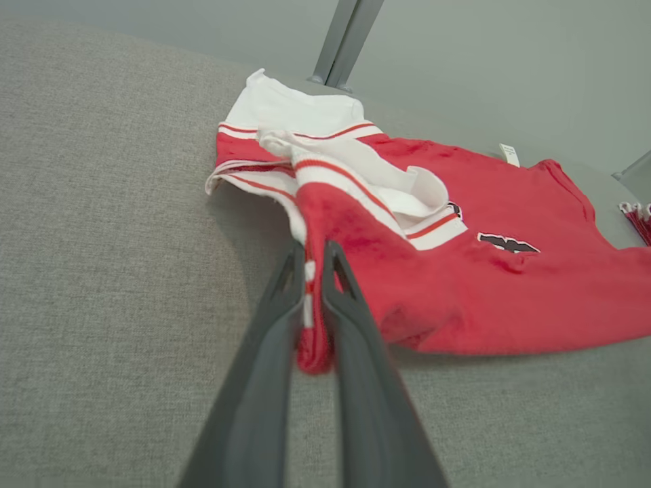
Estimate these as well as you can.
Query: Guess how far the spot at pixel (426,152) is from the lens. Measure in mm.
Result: 353 mm
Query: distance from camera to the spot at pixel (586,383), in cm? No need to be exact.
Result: 26 cm
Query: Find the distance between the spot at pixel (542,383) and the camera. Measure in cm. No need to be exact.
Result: 25 cm
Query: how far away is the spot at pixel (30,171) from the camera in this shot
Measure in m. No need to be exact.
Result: 0.19 m
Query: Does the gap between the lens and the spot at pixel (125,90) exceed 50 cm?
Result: No
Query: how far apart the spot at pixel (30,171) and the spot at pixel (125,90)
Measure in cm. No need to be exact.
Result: 11 cm
